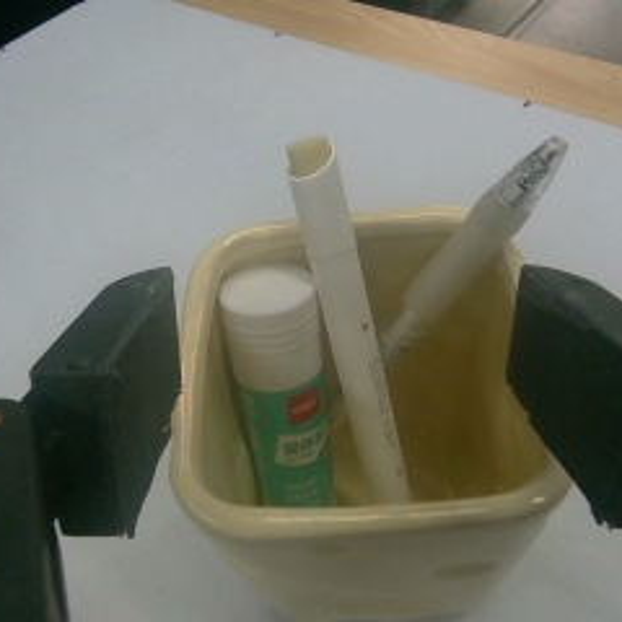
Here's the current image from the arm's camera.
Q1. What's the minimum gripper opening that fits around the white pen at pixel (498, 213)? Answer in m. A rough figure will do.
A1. 0.01 m.

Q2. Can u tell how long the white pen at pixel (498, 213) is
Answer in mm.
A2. 67 mm.

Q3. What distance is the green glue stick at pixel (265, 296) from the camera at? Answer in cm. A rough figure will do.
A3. 14 cm.

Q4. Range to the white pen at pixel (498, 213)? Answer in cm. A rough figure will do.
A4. 13 cm.

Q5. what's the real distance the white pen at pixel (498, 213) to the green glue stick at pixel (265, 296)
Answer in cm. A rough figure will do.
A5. 6 cm.

